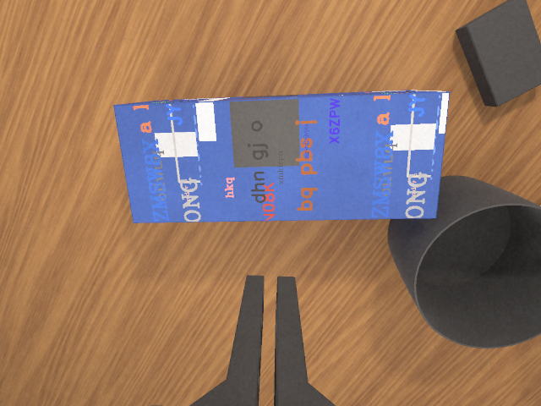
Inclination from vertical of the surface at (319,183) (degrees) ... 90 deg
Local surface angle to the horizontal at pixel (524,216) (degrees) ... 88 deg
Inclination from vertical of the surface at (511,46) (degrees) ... 90 deg
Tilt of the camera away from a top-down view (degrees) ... 18 deg
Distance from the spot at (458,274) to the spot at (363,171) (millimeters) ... 174 mm
